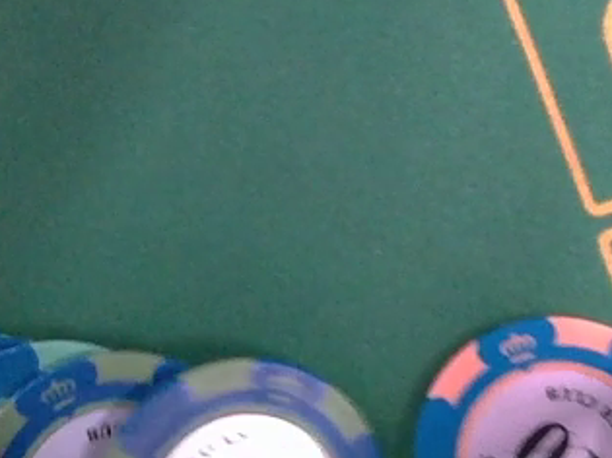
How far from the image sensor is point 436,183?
10.9cm

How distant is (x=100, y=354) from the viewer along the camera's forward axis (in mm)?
109

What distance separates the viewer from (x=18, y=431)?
104mm

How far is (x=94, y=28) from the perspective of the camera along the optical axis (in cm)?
11.4

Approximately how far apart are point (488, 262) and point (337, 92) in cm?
3.3

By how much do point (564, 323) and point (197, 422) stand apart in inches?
2.02

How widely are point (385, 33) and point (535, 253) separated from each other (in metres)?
0.04

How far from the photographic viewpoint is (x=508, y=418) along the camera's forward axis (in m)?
0.11

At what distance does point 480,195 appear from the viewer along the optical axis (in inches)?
4.25

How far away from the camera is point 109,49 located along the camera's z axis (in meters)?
0.11

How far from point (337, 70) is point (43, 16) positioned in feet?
0.15

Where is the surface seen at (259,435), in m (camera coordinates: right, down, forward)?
(-0.006, 0.027, 0.102)

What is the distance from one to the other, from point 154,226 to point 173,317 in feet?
0.04

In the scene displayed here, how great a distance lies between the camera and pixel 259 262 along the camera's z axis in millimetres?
113

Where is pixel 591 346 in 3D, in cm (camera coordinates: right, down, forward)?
(3.9, 1.6, 10.4)

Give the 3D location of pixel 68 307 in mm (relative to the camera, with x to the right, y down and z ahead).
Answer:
(-35, 12, 117)

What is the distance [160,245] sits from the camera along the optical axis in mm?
114

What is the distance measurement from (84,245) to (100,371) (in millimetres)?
20
